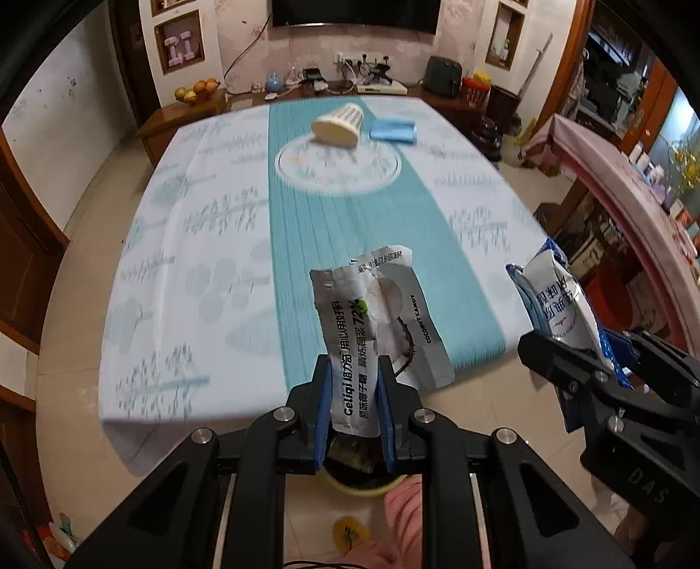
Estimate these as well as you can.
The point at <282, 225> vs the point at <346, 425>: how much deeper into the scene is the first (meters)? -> 0.205 m
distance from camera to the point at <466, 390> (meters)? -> 0.856 m
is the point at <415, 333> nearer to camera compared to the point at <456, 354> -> yes
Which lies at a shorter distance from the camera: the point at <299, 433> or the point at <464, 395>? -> the point at <299, 433>
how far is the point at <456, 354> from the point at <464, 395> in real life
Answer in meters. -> 0.731 m
